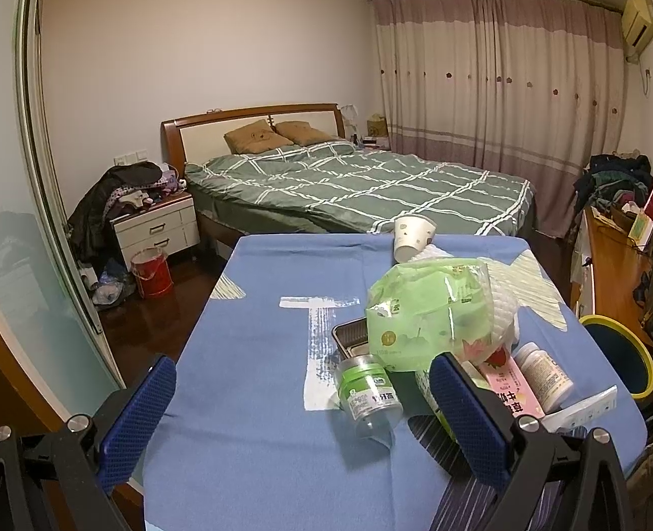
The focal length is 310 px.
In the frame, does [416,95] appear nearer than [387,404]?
No

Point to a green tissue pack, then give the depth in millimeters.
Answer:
[427, 314], 304 millimeters

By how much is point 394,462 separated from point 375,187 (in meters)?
1.602

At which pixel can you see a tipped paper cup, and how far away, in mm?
(412, 238), 542 mm

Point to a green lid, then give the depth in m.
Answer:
[367,389], 0.268 m

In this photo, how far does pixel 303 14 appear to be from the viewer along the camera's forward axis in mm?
2413

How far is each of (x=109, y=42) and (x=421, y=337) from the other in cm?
261.8

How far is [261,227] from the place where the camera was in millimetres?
1561

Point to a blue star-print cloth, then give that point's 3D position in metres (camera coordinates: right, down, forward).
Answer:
(251,470), at (-0.066, 0.191, 0.237)

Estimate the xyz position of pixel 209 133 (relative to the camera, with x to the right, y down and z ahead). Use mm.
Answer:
(-915, -1073, 2205)

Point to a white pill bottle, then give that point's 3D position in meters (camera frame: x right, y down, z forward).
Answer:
[546, 377], at (0.251, 0.121, 0.268)

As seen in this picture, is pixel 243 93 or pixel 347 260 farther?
pixel 243 93

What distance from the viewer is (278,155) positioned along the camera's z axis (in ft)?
7.327

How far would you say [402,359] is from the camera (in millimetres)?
307

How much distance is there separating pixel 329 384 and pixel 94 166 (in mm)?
2305

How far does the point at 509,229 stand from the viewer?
4.015 ft

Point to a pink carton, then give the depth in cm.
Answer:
[510,389], 26.3 cm

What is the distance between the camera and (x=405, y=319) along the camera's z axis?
1.045 ft

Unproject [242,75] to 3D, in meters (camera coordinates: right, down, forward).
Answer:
(-0.692, -1.676, 2.286)

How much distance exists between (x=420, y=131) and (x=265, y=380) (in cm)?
352.3

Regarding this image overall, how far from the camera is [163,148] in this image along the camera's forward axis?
80.35 inches

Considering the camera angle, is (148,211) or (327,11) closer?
(148,211)

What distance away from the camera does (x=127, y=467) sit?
2.33 inches
